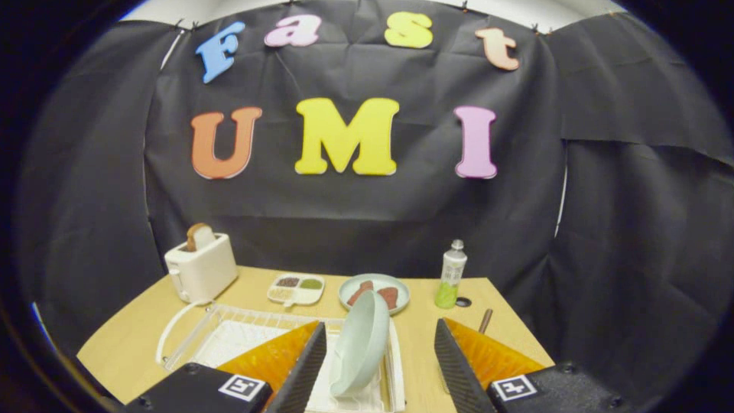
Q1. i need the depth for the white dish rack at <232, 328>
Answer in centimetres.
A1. 41.6 centimeters

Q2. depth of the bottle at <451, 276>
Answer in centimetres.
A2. 55.9 centimeters

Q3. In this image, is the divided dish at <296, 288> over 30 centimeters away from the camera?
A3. yes

